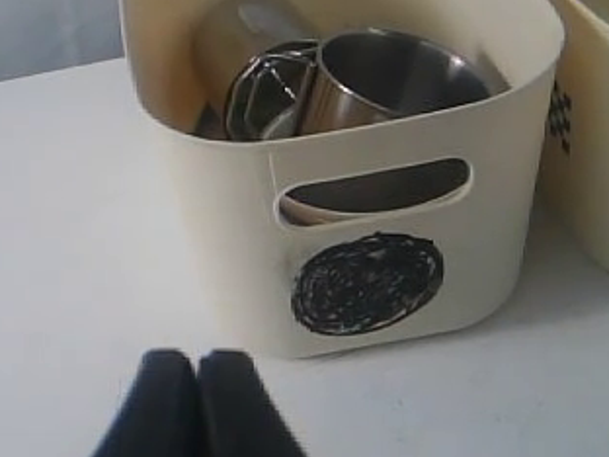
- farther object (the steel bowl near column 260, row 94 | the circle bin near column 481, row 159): the steel bowl
